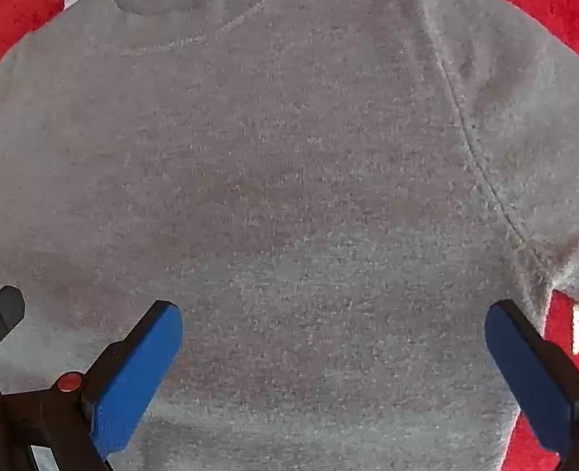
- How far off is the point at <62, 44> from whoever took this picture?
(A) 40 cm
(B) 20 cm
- B
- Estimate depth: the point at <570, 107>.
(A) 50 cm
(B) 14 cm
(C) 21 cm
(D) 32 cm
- B
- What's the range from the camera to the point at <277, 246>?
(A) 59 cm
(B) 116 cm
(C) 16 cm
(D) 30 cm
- C
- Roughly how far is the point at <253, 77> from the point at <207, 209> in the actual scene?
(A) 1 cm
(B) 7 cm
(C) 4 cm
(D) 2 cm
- B
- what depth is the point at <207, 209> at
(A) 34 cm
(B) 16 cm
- B
